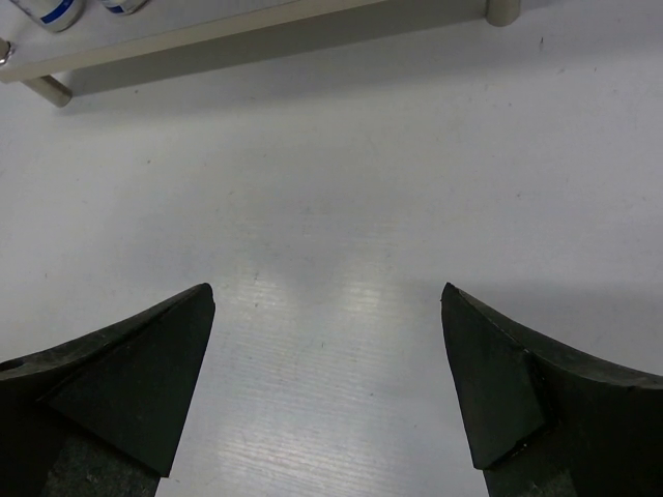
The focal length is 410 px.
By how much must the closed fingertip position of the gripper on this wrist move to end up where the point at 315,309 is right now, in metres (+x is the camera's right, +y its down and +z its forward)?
(-0.012, 0.025, 0.134)

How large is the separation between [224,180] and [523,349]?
0.988 feet

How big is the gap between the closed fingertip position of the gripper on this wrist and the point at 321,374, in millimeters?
135

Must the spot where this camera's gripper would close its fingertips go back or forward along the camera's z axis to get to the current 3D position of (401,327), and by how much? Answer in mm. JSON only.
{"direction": "forward", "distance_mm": 111}

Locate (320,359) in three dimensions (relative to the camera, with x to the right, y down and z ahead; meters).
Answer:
(-0.013, 0.075, 0.271)

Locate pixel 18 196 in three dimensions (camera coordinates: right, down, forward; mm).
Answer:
(-339, -53, 424)

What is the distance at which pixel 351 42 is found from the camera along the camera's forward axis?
0.346 meters

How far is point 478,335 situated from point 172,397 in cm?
8.7

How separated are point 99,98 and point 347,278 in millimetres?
350

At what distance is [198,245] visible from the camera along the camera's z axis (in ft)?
1.084

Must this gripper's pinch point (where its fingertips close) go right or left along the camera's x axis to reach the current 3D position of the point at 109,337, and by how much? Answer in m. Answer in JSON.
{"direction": "left", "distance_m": 0.049}

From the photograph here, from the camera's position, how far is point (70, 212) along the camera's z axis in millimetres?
390

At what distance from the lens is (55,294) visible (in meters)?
0.364

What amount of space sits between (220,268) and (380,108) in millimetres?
177

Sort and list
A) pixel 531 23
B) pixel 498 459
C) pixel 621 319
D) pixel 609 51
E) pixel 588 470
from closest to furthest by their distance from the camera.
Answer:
1. pixel 588 470
2. pixel 498 459
3. pixel 621 319
4. pixel 609 51
5. pixel 531 23

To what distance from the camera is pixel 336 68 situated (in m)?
0.343

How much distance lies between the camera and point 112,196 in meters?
0.380

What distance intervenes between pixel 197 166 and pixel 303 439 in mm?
240

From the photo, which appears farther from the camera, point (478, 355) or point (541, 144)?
point (541, 144)

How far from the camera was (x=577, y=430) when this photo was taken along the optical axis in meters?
0.061

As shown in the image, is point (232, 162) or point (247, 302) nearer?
point (247, 302)

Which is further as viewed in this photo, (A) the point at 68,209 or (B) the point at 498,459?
(A) the point at 68,209

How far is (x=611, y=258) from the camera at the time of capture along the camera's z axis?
0.235 metres

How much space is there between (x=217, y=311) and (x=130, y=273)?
0.319ft

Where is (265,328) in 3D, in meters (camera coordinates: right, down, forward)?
(-0.053, 0.058, 0.290)

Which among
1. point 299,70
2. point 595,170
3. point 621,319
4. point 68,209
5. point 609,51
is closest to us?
point 621,319

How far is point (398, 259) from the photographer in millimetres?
275
